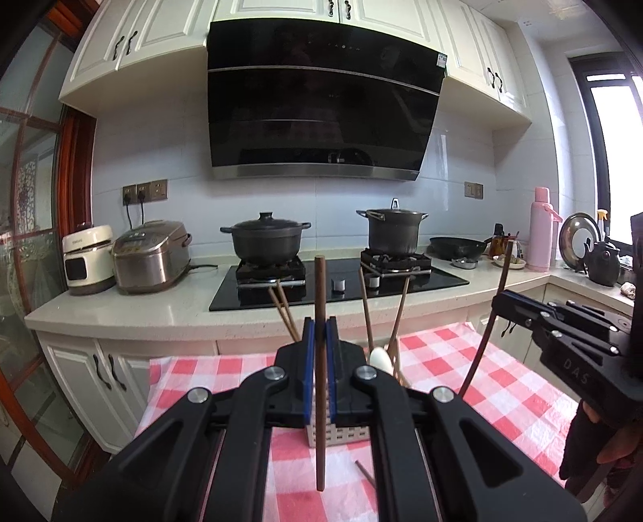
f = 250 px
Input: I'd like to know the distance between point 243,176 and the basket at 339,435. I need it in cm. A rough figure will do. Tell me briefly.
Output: Around 92 cm.
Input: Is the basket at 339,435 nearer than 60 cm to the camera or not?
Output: Yes
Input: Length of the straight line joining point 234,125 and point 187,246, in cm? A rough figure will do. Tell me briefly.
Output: 48 cm
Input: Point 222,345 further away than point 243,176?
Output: No
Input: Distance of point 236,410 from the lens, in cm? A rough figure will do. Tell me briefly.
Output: Somewhere near 6 cm.
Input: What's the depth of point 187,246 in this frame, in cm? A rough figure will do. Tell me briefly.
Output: 85 cm.
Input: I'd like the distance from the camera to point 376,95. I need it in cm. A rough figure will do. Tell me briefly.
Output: That's 77 cm.
